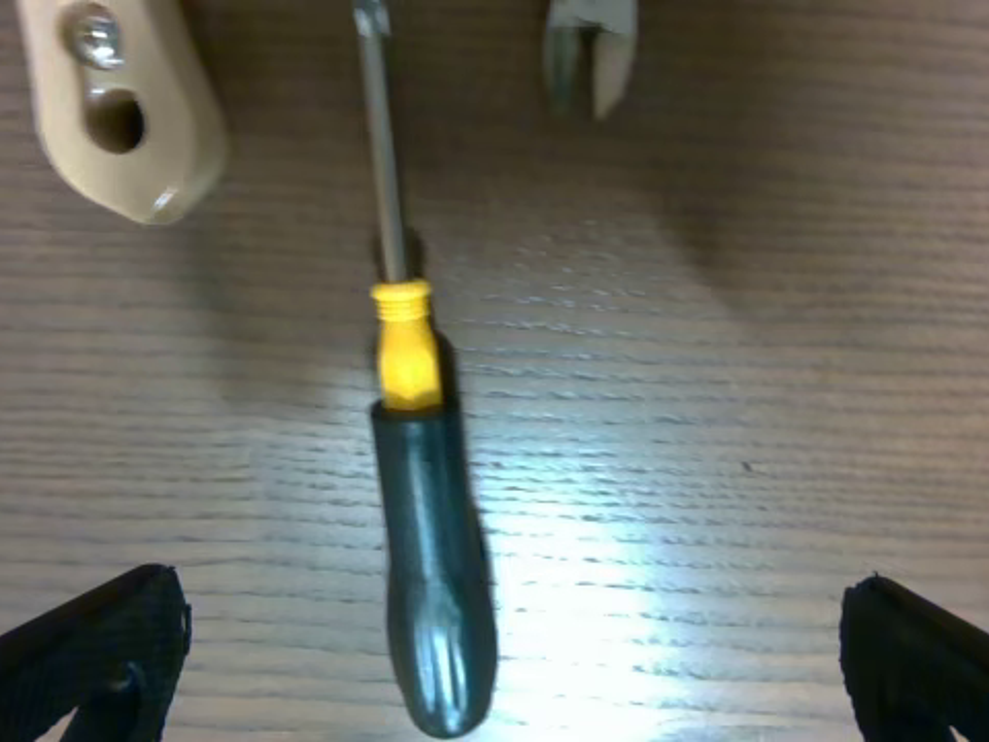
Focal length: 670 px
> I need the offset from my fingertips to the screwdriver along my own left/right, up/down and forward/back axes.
That's 0.015 m to the left, 0.032 m down and 0.031 m forward.
